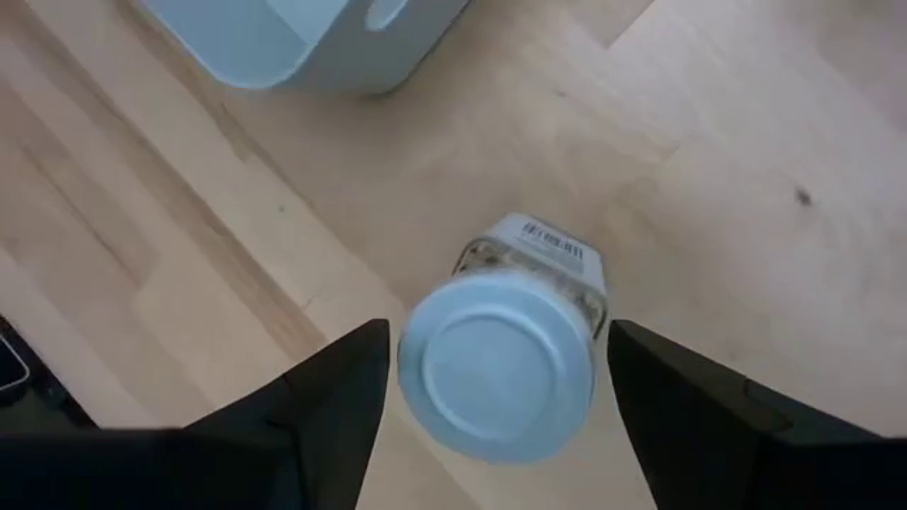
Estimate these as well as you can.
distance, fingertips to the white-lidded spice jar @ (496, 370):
1.3 cm
